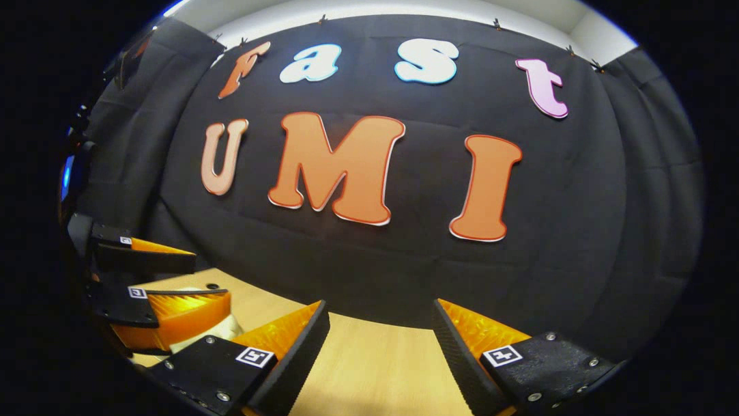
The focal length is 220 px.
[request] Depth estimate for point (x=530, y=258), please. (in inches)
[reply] about 18.3 inches
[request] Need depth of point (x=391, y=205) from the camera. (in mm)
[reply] about 529 millimeters
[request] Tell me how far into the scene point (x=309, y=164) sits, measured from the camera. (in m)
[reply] about 0.563 meters
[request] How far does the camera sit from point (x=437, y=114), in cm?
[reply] about 49.0 centimeters
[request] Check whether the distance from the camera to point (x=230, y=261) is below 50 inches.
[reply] yes
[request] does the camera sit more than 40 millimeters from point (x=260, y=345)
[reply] yes
